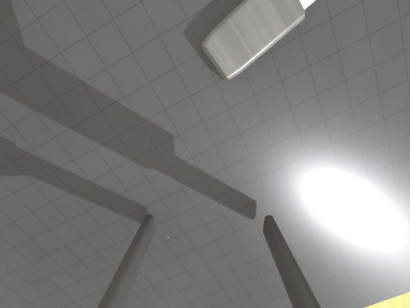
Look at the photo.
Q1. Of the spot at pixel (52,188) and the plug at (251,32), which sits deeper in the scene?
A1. spot at pixel (52,188)

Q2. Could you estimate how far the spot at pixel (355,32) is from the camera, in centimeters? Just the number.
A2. 7.4

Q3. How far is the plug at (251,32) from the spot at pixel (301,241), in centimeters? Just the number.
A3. 11.6

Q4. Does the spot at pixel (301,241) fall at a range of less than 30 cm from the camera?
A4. yes

